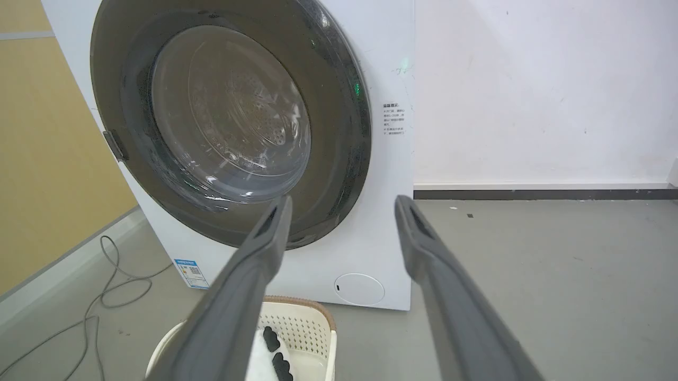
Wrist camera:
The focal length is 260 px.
What depth does the camera see point 571,313 at (mm)? No need to be exact. 557 millimeters
i need the depth for point 231,350
Answer in mm. No need to be exact. 58 millimeters
Guess how far point 63,182 is from the lens. Answer in mm. No need to be exact. 863 millimeters
What's the z-distance of point 567,241 from the camera (mm)? No need to be exact. 739 millimeters
In terms of distance to the camera, which is greater: point 239,347 or point 228,124? Point 228,124
In this picture, how far from the camera is point 415,262 (mm)? No need to be exact. 84 millimeters
Measure the straight-line distance from point 415,262 to point 567,241. Answer in mm. No need to be exact. 935 millimeters
